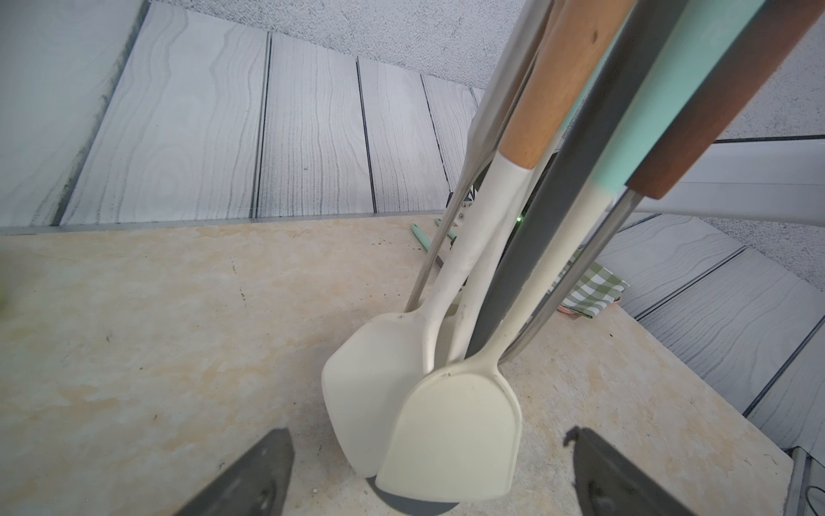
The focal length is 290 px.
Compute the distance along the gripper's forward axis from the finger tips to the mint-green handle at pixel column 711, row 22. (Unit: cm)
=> 3.7 cm
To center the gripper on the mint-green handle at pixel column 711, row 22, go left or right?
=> Right
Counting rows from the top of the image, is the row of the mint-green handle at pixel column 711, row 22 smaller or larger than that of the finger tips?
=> Smaller
